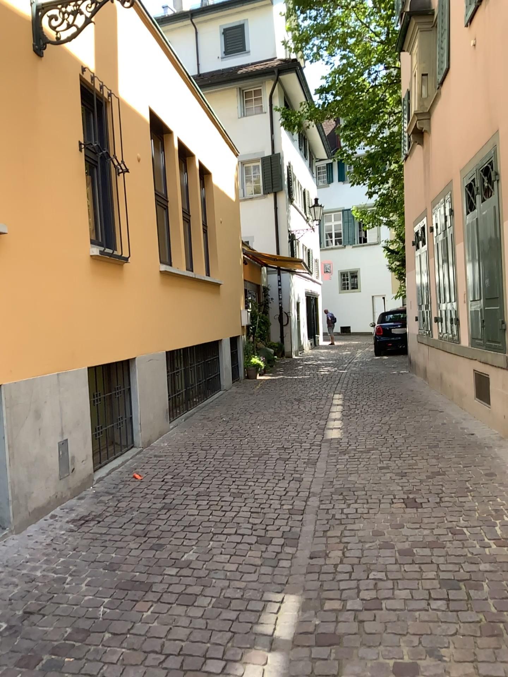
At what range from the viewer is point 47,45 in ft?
14.8

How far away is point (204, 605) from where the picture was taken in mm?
2854

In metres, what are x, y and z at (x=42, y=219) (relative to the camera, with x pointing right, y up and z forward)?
(-1.65, 0.91, 4.36)

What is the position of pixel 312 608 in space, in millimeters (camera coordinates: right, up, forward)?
(283, -1348, 2793)

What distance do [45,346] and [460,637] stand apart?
3350 millimetres

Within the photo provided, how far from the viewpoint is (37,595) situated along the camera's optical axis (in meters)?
3.00

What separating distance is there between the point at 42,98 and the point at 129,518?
10.9ft

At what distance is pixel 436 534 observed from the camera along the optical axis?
3.52 meters

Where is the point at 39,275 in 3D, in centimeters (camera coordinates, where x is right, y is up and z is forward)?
(-164, 47, 428)

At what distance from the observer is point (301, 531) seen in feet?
12.3

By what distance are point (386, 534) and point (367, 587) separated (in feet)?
2.28

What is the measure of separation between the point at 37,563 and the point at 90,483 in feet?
4.82

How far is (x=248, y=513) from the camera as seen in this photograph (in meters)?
4.13

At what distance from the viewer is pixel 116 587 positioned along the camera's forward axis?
306 centimetres

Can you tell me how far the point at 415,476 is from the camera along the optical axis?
15.4 feet

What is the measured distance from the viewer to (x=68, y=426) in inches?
182
